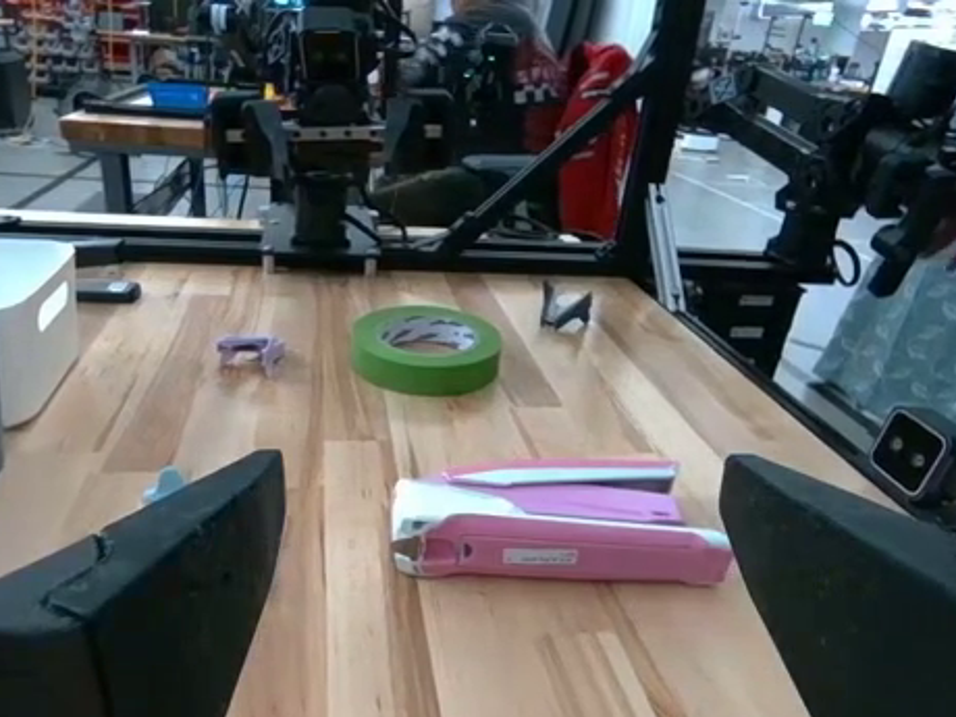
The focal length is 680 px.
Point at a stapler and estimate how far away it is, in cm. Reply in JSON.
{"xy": [541, 518], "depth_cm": 33.1}
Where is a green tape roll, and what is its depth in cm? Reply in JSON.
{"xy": [454, 373], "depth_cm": 50.7}
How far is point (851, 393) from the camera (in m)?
2.593
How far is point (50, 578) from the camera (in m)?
0.063
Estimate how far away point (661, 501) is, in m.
0.368
